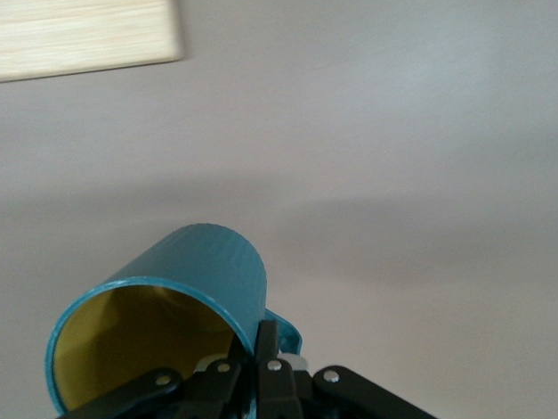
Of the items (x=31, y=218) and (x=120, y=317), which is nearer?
(x=120, y=317)

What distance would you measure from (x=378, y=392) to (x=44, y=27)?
1.169ft

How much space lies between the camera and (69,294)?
0.356 meters

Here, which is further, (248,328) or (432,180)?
(432,180)

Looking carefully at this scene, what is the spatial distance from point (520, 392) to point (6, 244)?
21.98 inches

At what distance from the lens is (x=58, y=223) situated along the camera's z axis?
1.113 feet

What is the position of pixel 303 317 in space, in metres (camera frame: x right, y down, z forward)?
(0.026, 0.111, 0.352)

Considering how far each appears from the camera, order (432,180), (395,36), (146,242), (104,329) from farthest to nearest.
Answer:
(146,242)
(432,180)
(395,36)
(104,329)

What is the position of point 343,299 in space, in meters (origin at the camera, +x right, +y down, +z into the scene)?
(0.065, 0.091, 0.347)

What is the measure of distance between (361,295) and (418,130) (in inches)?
6.58

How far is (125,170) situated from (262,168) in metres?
0.130

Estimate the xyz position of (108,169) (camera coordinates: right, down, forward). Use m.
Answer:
(-0.162, -0.038, 0.326)

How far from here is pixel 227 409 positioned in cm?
9.7

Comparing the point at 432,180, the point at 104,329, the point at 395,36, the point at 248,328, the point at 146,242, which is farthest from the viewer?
the point at 146,242

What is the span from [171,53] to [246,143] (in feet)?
0.327

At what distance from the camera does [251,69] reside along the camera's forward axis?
0.304 meters

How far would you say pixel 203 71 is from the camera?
1.003 ft

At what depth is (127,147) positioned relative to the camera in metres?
0.322

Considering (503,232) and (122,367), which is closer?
(122,367)

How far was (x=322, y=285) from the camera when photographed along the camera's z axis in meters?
0.344

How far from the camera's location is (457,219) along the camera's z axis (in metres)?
0.326

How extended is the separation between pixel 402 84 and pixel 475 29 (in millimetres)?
73

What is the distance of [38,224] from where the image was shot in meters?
0.341
